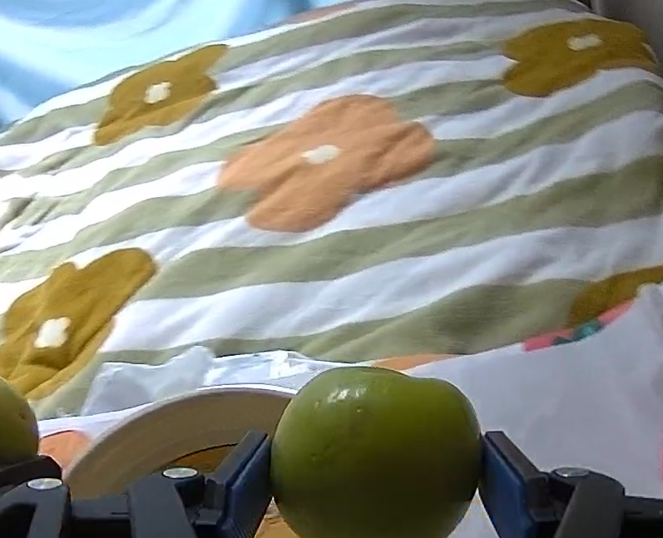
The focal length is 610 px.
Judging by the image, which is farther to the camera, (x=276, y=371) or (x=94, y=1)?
(x=94, y=1)

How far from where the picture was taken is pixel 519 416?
0.28 meters

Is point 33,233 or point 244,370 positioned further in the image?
point 33,233

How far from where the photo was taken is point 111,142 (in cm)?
105.5

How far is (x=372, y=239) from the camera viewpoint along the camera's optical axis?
2.231 feet

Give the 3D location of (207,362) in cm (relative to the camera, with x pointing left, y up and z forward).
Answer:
(11.6, -8.6, 56.8)

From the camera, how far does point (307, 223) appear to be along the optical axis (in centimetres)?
73.1

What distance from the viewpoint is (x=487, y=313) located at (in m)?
0.55

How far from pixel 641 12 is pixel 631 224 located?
676mm

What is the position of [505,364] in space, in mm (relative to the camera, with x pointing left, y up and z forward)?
(-88, -48, 304)

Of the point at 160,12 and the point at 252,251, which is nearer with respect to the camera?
the point at 252,251

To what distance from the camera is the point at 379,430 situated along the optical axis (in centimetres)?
12.0

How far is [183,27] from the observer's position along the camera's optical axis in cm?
145.8

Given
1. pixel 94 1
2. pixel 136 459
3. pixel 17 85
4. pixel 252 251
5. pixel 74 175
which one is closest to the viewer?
pixel 136 459

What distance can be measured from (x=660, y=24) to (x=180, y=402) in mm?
1057

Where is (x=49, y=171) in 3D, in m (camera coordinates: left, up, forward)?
(0.529, 0.185, 1.070)

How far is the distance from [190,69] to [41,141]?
34.7 centimetres

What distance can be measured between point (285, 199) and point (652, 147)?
441 mm

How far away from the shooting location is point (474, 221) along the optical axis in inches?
25.65

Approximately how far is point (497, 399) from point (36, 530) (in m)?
0.25

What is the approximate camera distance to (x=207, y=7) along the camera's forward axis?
1.43 meters

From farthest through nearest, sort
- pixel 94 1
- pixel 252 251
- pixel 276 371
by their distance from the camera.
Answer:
pixel 94 1
pixel 252 251
pixel 276 371

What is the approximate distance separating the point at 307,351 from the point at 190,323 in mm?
141
